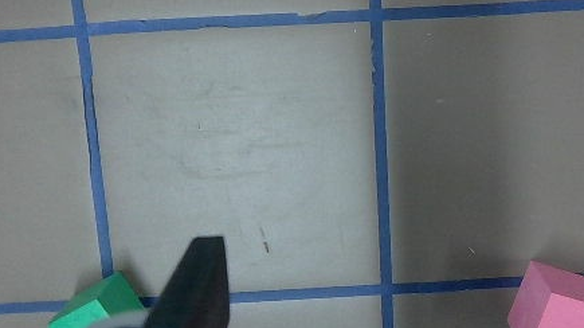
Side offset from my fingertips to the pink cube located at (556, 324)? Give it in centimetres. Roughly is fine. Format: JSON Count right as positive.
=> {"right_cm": 13}
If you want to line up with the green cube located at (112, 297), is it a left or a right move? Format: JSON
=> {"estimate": "left"}
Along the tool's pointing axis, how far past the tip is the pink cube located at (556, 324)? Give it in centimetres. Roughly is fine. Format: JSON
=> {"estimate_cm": 30}
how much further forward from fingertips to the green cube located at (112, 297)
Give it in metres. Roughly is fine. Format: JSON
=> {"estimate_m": 0.31}
